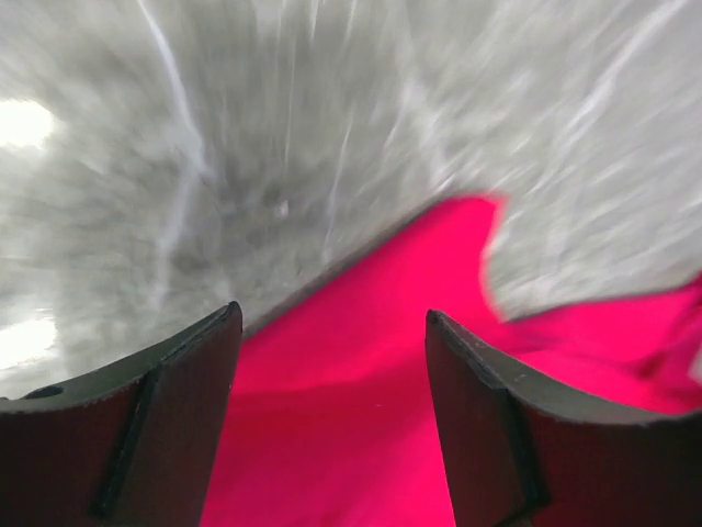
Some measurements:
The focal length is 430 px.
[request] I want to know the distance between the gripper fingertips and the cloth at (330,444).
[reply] The cloth at (330,444) is located 120 millimetres from the end effector's fingertips.
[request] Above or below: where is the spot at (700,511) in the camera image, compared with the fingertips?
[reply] In the camera image, the spot at (700,511) is below the fingertips.
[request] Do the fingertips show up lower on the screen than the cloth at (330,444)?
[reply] No.
